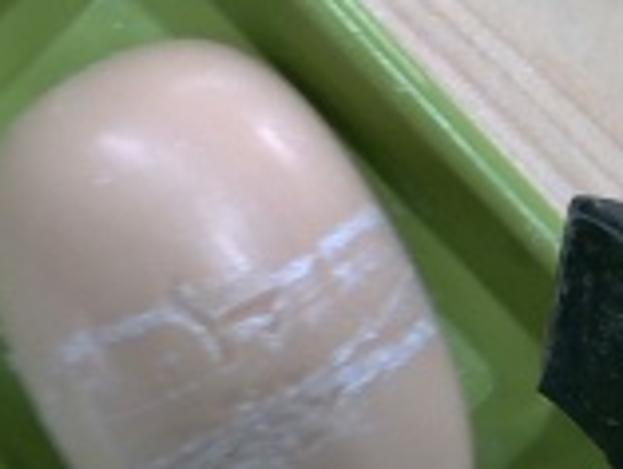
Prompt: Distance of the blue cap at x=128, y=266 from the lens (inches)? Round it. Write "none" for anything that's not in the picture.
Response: none

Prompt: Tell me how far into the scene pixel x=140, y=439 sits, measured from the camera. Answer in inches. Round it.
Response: 5 in from the camera.

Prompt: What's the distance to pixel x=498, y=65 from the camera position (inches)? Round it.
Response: Roughly 7 in from the viewpoint.

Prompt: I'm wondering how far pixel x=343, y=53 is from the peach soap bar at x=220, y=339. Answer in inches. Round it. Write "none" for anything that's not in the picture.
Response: Just about 2 in.

